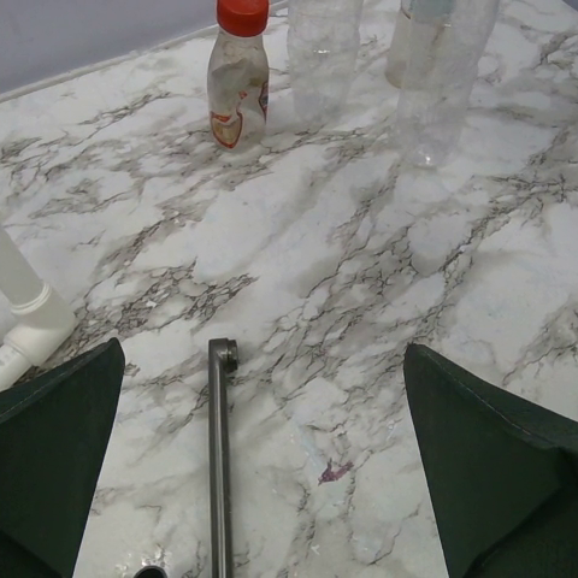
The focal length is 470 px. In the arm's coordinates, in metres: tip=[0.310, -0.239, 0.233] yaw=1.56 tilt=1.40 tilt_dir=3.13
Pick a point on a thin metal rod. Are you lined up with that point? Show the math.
Thin metal rod: pixel (223, 349)
Going straight down, the gripper lands at: (265, 474)
Gap right in the picture: about -0.033 m
Gap up in the picture: about 0.084 m
Picture right, in the arm's axes = (cos(yaw), sin(yaw)) = (cos(1.56), sin(1.56)) = (0.011, 1.000)
Picture up, in the arm's axes = (-sin(yaw), cos(yaw)) = (-1.000, 0.011)
Move = gap right * picture right + gap up * picture up = -0.033 * (0.011, 1.000) + 0.084 * (-1.000, 0.011) = (-0.084, -0.032) m
Goal = tip + move = (0.310, -0.239) + (-0.084, -0.032) = (0.226, -0.271) m
Length of the move = sqrt((-0.084)^2 + (-0.032)^2) = 0.090 m
Lined up (within 0.02 m)? 0.090 >= 0.02, so no
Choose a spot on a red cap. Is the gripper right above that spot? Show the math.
Red cap: pixel (241, 17)
Going straight down, the gripper lands at: (265, 474)
Gap right in the picture: about -0.023 m
Gap up in the picture: about 0.300 m
Picture right, in the arm's axes = (cos(yaw), sin(yaw)) = (cos(1.56), sin(1.56)) = (0.011, 1.000)
Picture up, in the arm's axes = (-sin(yaw), cos(yaw)) = (-1.000, 0.011)
Move = gap right * picture right + gap up * picture up = -0.023 * (0.011, 1.000) + 0.300 * (-1.000, 0.011) = (-0.300, -0.020) m
Goal = tip + move = (0.310, -0.239) + (-0.300, -0.020) = (0.010, -0.259) m
Length of the move = sqrt((-0.300)^2 + (-0.020)^2) = 0.301 m
Lined up (within 0.02 m)? 0.301 >= 0.02, so no
